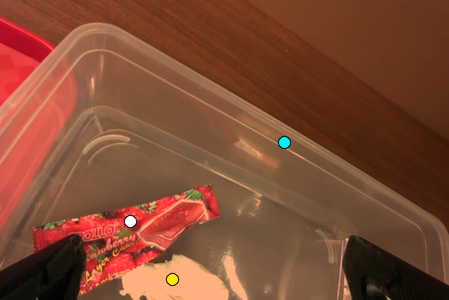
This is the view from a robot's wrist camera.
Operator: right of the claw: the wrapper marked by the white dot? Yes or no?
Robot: No
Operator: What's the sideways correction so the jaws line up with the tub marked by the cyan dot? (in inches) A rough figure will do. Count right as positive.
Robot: 2
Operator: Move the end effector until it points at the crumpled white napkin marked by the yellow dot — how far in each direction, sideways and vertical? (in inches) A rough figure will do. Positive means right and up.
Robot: [-1, -4]
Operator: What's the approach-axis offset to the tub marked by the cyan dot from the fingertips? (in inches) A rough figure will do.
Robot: 4
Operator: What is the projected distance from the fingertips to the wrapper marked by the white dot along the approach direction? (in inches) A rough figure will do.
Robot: 3
